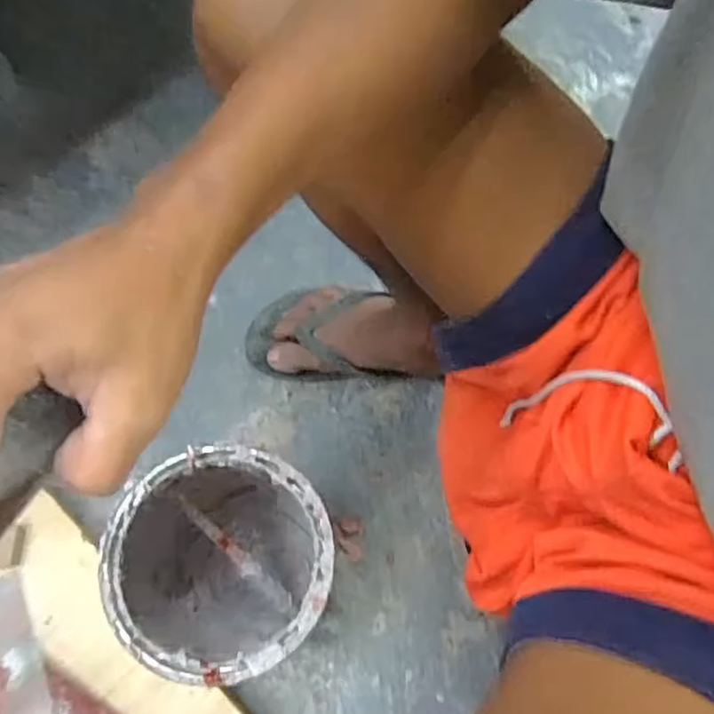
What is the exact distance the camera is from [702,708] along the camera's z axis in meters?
0.310

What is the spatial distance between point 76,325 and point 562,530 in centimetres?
34.6

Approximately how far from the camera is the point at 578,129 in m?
0.439

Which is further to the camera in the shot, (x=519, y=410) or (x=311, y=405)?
(x=311, y=405)

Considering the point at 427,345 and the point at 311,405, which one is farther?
the point at 311,405

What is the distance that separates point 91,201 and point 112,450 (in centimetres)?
67.4

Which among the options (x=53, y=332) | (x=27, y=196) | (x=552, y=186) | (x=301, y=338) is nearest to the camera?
(x=53, y=332)

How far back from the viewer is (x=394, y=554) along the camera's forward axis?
67.1 centimetres

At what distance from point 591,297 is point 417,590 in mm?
376

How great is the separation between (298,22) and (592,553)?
13.60 inches

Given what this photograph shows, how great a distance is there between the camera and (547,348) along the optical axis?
44.3 centimetres

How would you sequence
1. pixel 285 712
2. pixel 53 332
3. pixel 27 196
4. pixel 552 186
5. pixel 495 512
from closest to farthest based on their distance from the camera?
pixel 53 332 → pixel 552 186 → pixel 495 512 → pixel 285 712 → pixel 27 196

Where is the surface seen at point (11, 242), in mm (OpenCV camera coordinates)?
(-412, -136, 775)

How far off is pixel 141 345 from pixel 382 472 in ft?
1.623

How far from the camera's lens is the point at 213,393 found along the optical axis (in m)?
0.755

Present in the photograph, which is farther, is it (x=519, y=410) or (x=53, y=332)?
(x=519, y=410)

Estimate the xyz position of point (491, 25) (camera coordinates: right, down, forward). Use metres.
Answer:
(0.070, -0.173, 0.338)

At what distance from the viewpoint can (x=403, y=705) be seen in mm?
626

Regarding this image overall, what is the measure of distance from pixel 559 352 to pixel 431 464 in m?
0.308

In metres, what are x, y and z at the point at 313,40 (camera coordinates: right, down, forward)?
(-0.020, -0.144, 0.296)

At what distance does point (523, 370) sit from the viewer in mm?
463

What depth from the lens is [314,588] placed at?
0.465 m

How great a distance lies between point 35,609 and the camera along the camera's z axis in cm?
58.8
